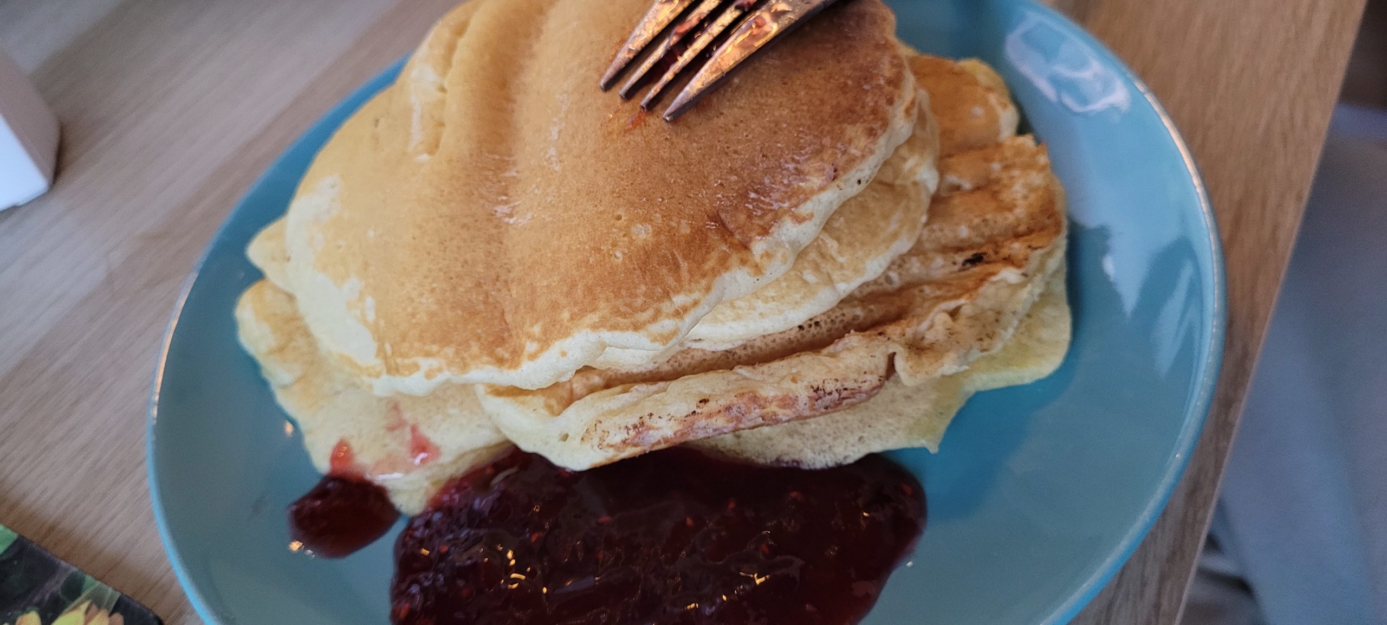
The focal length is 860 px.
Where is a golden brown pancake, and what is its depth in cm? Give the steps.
Pixel: (850, 337)
Edge pixels: (559, 463), (1063, 200)
Size in the image = √((1063 − 559)² + (463 − 200)²) = 568 px
Physical size ≈ 12.4 cm
Depth = focal length × physical size / size in the image = 860 × 12.4 / 568 = 18.8 cm
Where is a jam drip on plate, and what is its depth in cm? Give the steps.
Pixel: (340, 511)
Edge pixels: (296, 549), (373, 483)
Size in the image = √((373 − 296)² + (549 − 483)²) = 101 px
Physical size ≈ 2.4 cm
Depth = focal length × physical size / size in the image = 860 × 2.4 / 101 = 20.4 cm
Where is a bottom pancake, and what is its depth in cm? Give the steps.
Pixel: (909, 401)
Edge pixels: (692, 446), (1067, 335)
Size in the image = √((1067 − 692)² + (446 − 335)²) = 391 px
Physical size ≈ 8.7 cm
Depth = focal length × physical size / size in the image = 860 × 8.7 / 391 = 19.1 cm
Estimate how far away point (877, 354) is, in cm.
18.1
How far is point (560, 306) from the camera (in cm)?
16.7
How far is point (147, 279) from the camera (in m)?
0.266
